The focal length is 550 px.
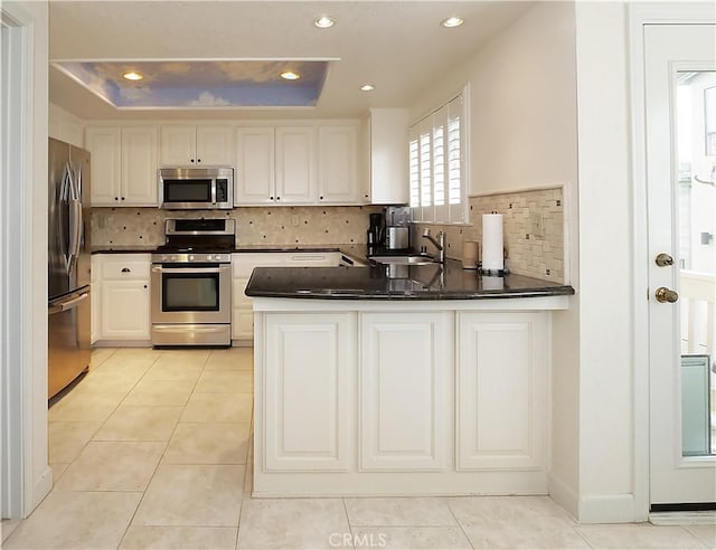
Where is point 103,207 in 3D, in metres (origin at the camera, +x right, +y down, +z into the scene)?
(-2.60, -0.69, 5.62)

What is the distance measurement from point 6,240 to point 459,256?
268 centimetres

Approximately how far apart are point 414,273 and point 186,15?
1.76 meters

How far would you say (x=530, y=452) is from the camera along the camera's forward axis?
237cm

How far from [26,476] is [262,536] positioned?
993 millimetres

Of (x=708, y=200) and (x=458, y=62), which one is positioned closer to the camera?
(x=708, y=200)

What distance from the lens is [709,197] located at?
7.06ft

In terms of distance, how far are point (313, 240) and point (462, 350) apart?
3.81 metres

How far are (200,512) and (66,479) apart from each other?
76cm

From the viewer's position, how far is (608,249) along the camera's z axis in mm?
2162

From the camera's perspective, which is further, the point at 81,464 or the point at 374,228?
the point at 374,228

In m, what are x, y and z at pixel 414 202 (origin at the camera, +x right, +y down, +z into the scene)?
(0.49, -0.63, 4.81)

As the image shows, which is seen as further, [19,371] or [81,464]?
[81,464]

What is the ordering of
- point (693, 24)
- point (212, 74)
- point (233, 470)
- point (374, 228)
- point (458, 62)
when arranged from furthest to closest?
point (374, 228) > point (212, 74) > point (458, 62) > point (233, 470) > point (693, 24)

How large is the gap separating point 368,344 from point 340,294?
29 cm

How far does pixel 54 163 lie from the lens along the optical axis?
347 centimetres

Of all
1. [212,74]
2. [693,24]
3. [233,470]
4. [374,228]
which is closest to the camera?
[693,24]

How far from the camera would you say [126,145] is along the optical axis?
17.8 ft

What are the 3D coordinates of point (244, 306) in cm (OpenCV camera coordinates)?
(-109, 31, 530)

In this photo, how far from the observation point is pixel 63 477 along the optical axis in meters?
2.52

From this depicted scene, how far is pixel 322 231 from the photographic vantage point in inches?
235

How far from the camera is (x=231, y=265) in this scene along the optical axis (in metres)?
5.25

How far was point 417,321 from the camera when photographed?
7.63ft
